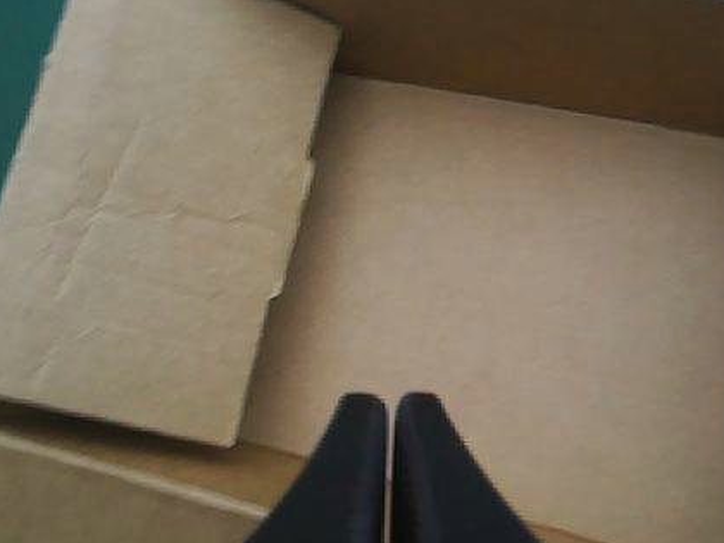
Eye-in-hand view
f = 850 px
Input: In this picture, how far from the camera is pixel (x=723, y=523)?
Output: 32.3cm
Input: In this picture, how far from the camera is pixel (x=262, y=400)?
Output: 36.6cm
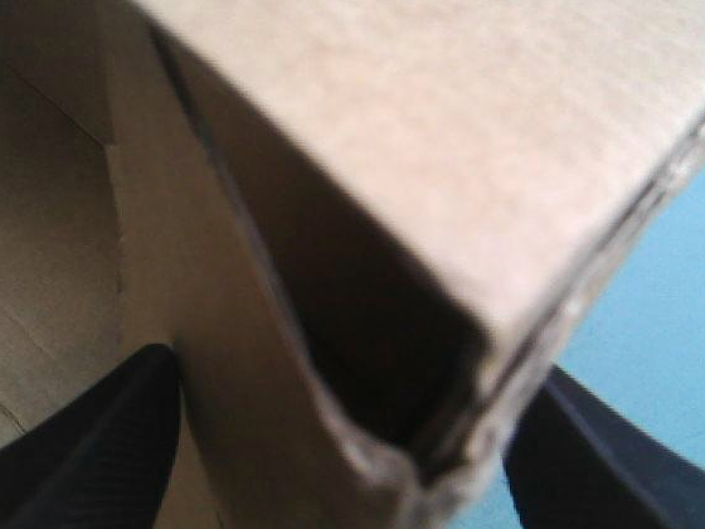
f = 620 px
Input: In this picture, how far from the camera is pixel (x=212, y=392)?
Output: 11.7cm
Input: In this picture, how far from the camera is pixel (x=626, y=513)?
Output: 7.8cm
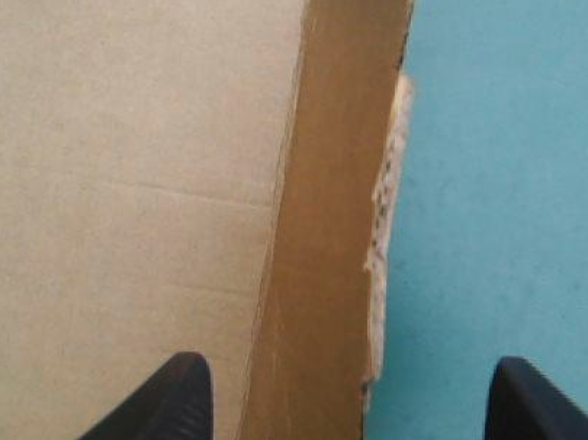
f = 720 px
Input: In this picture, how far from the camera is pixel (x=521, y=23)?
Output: 24.7cm
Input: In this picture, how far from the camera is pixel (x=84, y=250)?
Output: 24.3cm
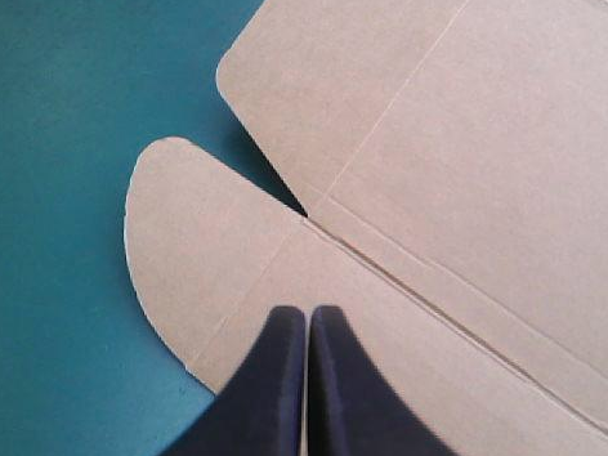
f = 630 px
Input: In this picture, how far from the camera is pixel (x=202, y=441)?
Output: 7.7cm
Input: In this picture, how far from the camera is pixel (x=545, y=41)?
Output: 33.4cm
